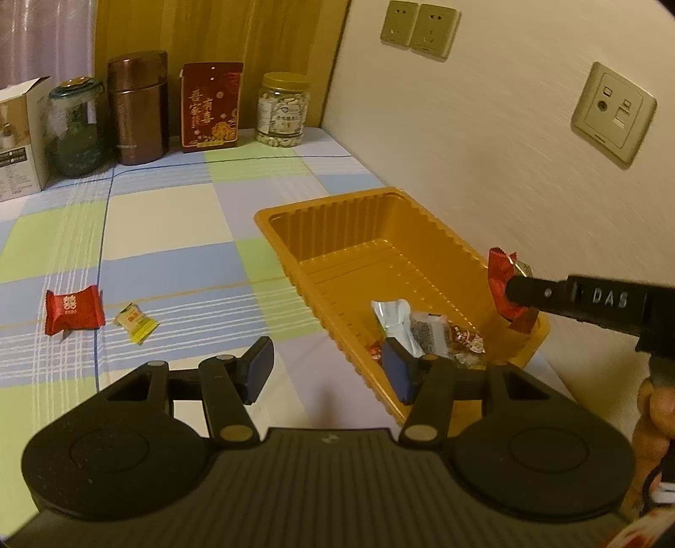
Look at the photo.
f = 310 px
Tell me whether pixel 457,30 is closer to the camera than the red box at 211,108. yes
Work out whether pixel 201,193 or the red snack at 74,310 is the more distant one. pixel 201,193
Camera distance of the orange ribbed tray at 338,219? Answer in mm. 367 mm
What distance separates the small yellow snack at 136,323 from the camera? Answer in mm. 253 mm
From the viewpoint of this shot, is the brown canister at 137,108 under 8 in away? no
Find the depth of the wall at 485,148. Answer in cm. 35.9 cm
